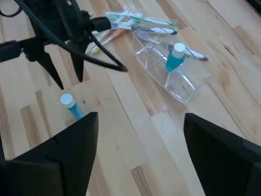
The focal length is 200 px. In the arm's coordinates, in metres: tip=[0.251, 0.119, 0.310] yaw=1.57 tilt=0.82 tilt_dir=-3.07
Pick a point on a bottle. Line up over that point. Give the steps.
Bottle: at (71, 105)
Spot straight below the gripper: (140, 167)
Error right in the picture ~ -0.127 m
Error up in the picture ~ 0.102 m
Picture right, in the arm's axes = (cos(yaw), sin(yaw)) = (cos(1.57), sin(1.57)) = (0.001, 1.000)
Picture up, in the arm's axes = (-sin(yaw), cos(yaw)) = (-1.000, 0.001)
Move = error right * picture right + error up * picture up = -0.127 * (0.001, 1.000) + 0.102 * (-1.000, 0.001) = (-0.102, -0.127) m
Goal = tip + move = (0.251, 0.119) + (-0.102, -0.127) = (0.149, -0.008) m
Length of the move = sqrt((-0.102)**2 + (-0.127)**2) = 0.163 m
Lined up before moving (within 0.02 m)? 0.163 >= 0.02, so no
